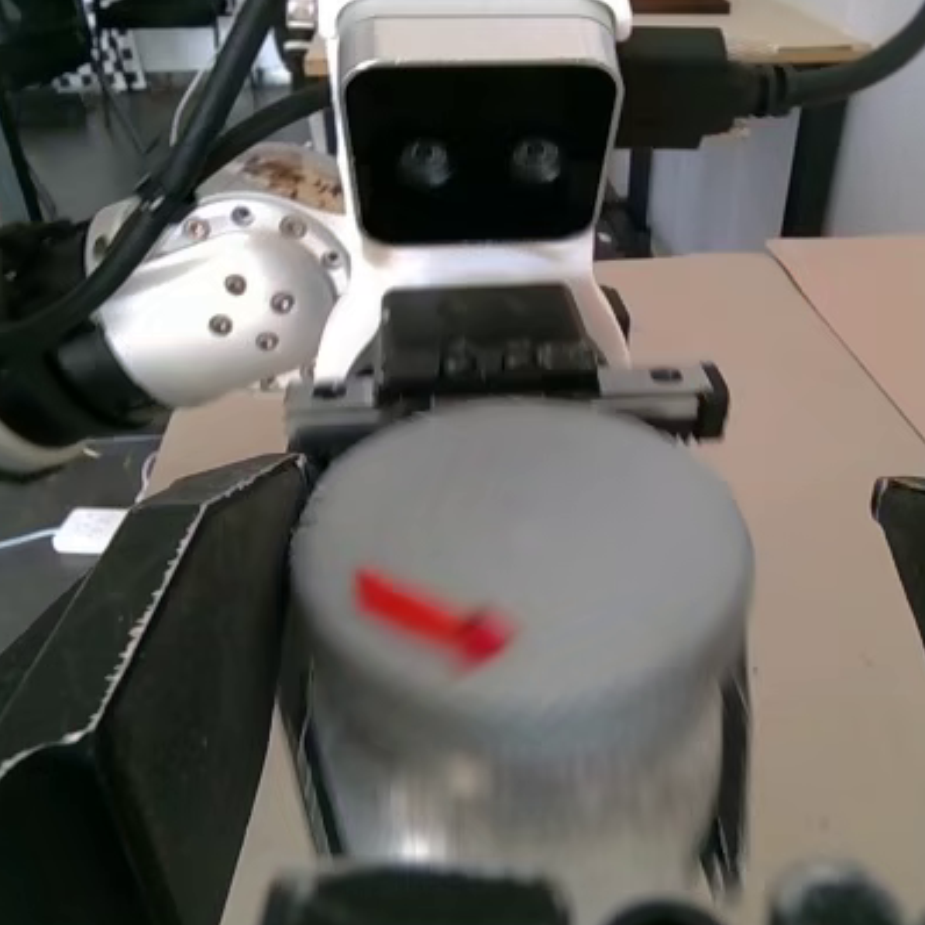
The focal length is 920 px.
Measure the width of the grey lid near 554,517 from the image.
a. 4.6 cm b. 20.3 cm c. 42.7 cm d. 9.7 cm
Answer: a
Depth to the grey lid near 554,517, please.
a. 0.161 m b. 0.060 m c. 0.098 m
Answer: c
